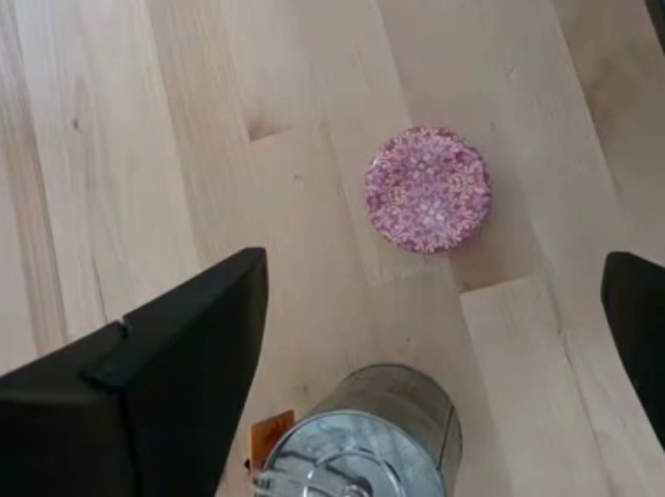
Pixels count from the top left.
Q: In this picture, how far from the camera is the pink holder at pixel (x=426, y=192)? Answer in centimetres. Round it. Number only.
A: 27
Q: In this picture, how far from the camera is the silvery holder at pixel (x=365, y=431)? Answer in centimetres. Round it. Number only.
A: 22
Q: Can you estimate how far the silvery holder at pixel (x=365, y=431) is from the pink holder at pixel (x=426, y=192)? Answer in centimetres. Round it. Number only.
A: 11
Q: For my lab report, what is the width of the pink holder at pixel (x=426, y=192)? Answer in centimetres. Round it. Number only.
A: 6
